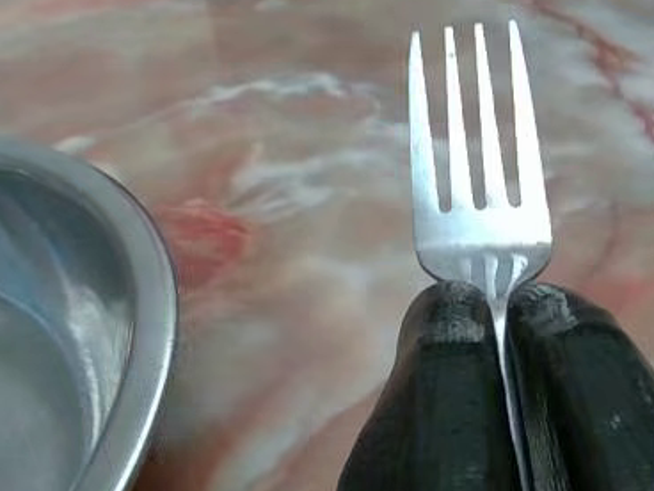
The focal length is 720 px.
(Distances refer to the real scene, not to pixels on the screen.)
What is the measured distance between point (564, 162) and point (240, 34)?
0.585ft

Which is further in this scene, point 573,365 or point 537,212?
point 537,212

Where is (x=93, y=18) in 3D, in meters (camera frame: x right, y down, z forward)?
(-0.116, -0.114, 0.378)

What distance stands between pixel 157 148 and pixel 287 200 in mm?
63

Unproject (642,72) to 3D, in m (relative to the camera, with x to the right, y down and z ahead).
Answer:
(0.131, -0.073, 0.283)

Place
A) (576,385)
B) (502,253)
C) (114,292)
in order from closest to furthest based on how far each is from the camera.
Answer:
(576,385)
(502,253)
(114,292)

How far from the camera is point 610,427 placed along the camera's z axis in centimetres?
6.1

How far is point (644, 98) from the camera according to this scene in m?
0.266

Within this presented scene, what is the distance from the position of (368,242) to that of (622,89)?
136 millimetres

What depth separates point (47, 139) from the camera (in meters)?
0.282

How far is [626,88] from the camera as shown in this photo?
274 mm

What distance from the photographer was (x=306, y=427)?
0.537 feet

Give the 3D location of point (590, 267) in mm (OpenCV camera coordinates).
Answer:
(75, 6, 195)

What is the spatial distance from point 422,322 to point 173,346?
0.062m

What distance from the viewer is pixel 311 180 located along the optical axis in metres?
0.242

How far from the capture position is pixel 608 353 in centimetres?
6.9

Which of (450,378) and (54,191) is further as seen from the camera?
(54,191)

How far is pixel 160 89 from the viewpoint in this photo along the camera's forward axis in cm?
30.6

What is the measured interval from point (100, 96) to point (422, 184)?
0.215 m

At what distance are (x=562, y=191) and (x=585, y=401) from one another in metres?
0.172

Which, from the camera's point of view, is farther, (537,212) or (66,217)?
(66,217)

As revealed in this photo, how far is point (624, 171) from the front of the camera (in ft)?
0.755

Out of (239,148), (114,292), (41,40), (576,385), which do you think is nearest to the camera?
(576,385)
